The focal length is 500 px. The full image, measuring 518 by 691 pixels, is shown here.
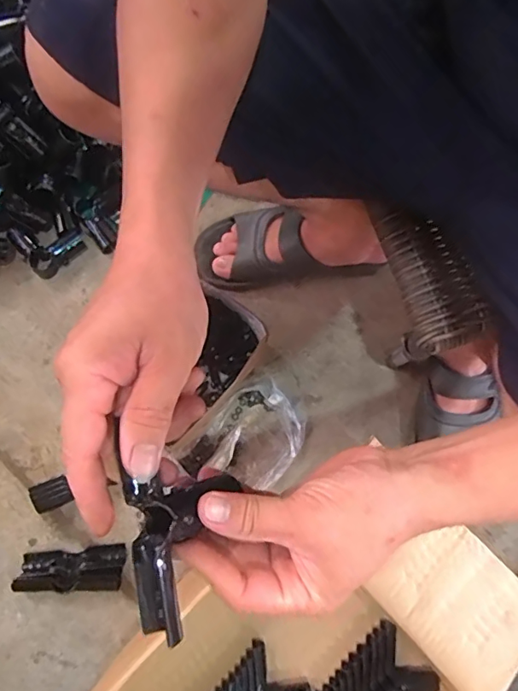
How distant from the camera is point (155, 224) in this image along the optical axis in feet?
0.920

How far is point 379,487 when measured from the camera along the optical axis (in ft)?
0.930

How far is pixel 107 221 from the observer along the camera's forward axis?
71.7 centimetres

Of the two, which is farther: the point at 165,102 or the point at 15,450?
the point at 15,450

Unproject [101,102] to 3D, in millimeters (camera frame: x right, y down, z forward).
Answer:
(-123, -189, 390)

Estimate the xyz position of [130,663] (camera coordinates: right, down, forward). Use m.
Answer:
(-0.137, 0.338, 0.517)

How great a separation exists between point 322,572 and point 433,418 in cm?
41.4

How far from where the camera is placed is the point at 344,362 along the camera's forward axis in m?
0.706

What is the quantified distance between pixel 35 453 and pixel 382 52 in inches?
24.24

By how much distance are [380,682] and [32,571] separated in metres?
0.448

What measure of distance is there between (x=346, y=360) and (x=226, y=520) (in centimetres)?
45.7

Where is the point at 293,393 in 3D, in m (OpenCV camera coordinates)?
(0.047, 0.067, 0.696)

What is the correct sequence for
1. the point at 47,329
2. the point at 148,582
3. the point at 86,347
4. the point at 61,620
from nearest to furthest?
the point at 86,347
the point at 148,582
the point at 61,620
the point at 47,329

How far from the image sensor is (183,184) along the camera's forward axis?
297 mm

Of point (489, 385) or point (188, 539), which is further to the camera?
point (489, 385)

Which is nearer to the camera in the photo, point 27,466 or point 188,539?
point 188,539

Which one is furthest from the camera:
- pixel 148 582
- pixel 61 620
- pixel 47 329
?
pixel 47 329

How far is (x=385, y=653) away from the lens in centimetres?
60.2

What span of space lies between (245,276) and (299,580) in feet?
1.558

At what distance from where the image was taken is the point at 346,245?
64.6 cm

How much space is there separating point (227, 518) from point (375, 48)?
386mm

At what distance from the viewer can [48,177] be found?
2.249ft

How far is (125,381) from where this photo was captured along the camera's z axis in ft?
0.869
